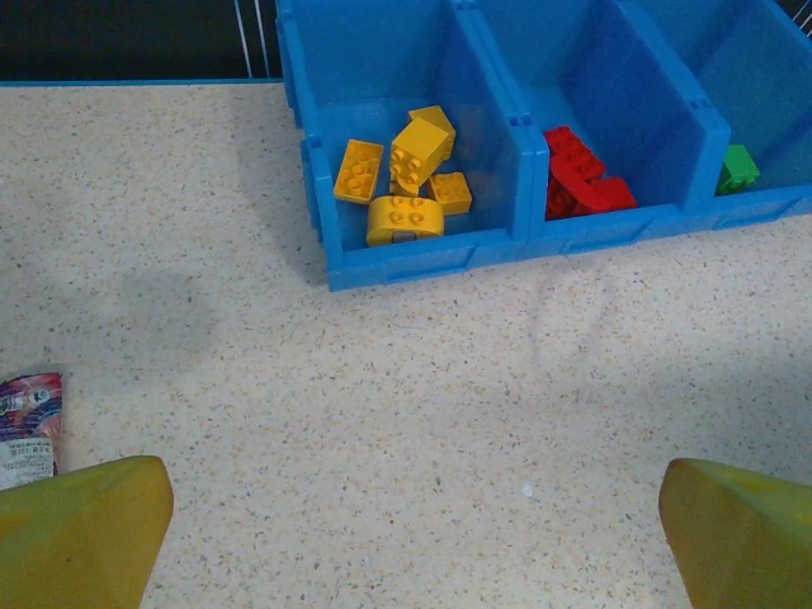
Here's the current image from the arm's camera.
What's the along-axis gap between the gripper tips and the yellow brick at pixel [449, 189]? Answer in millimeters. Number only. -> 366
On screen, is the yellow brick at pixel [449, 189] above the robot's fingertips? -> yes
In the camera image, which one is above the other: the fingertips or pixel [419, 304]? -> pixel [419, 304]
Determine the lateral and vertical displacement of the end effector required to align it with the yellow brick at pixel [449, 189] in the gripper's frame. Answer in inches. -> right by 1.2, down by 1.4
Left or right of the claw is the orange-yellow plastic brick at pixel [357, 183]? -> left
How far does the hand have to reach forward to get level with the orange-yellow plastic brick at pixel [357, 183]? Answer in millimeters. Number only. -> 359
